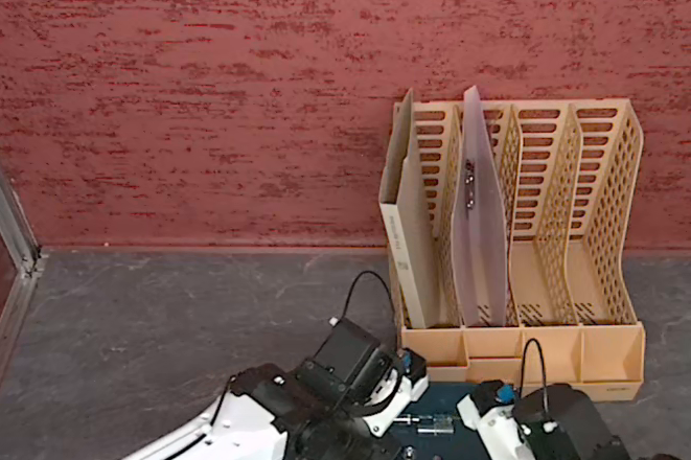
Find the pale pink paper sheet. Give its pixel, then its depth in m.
(478, 214), 1.171 m
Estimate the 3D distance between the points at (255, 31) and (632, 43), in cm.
48.7
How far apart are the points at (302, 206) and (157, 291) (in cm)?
26.3
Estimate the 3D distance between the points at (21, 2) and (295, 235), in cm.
51.1
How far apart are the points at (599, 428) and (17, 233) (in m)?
0.978
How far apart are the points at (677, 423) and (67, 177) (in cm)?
96.0
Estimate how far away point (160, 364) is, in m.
1.110
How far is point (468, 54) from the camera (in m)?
0.992
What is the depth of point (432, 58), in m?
0.994
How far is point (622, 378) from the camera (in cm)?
106.4
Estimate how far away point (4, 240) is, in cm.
121.2
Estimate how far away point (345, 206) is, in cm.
118.3
